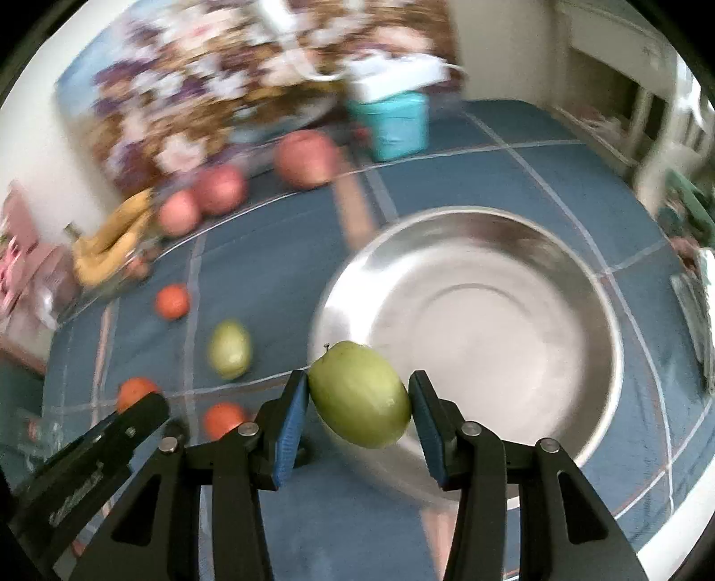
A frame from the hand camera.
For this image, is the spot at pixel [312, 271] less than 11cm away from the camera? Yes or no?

No.

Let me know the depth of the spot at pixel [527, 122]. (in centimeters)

Maybe 32.0cm.

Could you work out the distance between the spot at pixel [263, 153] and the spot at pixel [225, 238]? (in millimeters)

About 144mm, straight-line.

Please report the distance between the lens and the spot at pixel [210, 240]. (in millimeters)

It's 300mm away.

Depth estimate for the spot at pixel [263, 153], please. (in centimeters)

Around 33.3cm.

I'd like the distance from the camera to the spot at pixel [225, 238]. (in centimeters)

The camera is 29.5cm from the spot at pixel [225, 238].

